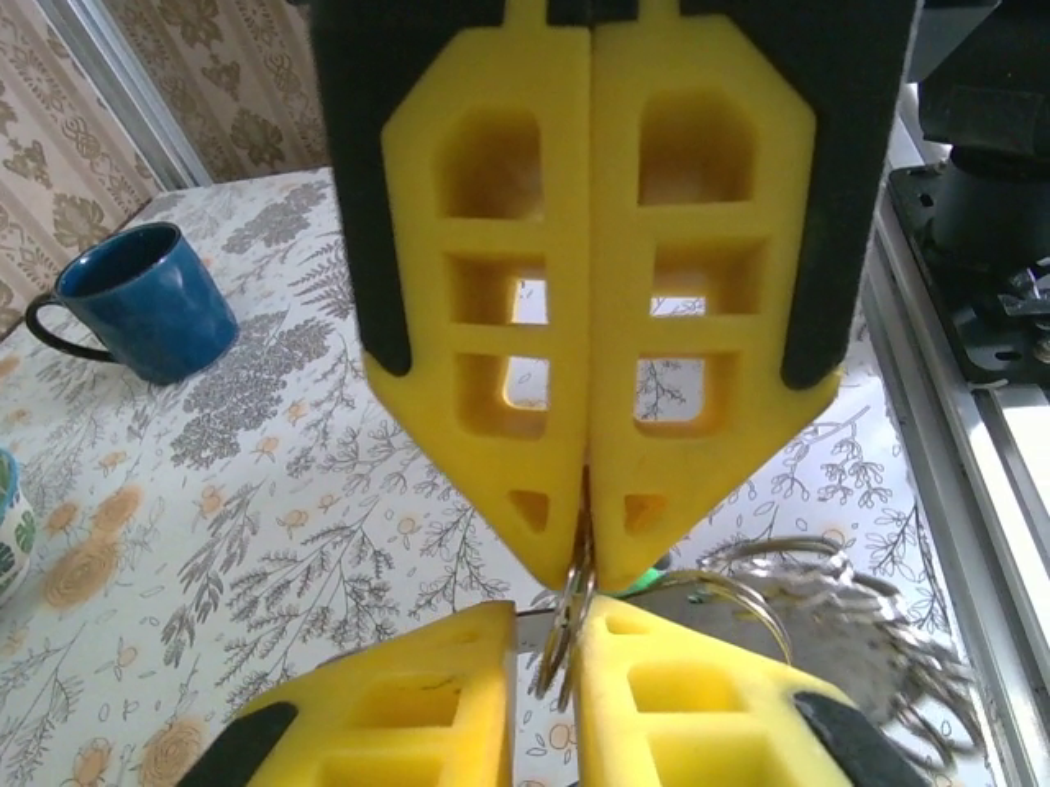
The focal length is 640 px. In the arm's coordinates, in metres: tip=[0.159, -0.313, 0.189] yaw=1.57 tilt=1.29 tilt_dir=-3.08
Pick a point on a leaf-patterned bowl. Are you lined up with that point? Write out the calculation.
Leaf-patterned bowl: pixel (17, 523)
Where the gripper would land if it went straight down: (542, 628)
Error right in the picture ≈ -0.312 m
Error up in the picture ≈ 0.157 m
Picture right, in the arm's axes = (cos(yaw), sin(yaw)) = (cos(1.57), sin(1.57)) = (0.001, 1.000)
Picture up, in the arm's axes = (-sin(yaw), cos(yaw)) = (-1.000, 0.001)
Move = error right * picture right + error up * picture up = -0.312 * (0.001, 1.000) + 0.157 * (-1.000, 0.001) = (-0.157, -0.312) m
Goal = tip + move = (0.159, -0.313) + (-0.157, -0.312) = (0.002, -0.625) m
Length of the move = sqrt((-0.157)^2 + (-0.312)^2) = 0.349 m
Lined up (within 0.02 m)? 0.349 >= 0.02, so no
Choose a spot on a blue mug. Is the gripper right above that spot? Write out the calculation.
Blue mug: pixel (140, 287)
Where the gripper would land if it went straight down: (542, 628)
Error right in the picture ≈ -0.278 m
Error up in the picture ≈ 0.304 m
Picture right, in the arm's axes = (cos(yaw), sin(yaw)) = (cos(1.57), sin(1.57)) = (0.001, 1.000)
Picture up, in the arm's axes = (-sin(yaw), cos(yaw)) = (-1.000, 0.001)
Move = error right * picture right + error up * picture up = -0.278 * (0.001, 1.000) + 0.304 * (-1.000, 0.001) = (-0.304, -0.278) m
Goal = tip + move = (0.159, -0.313) + (-0.304, -0.278) = (-0.145, -0.591) m
Length of the move = sqrt((-0.304)^2 + (-0.278)^2) = 0.412 m
Lined up (within 0.02 m)? 0.412 >= 0.02, so no
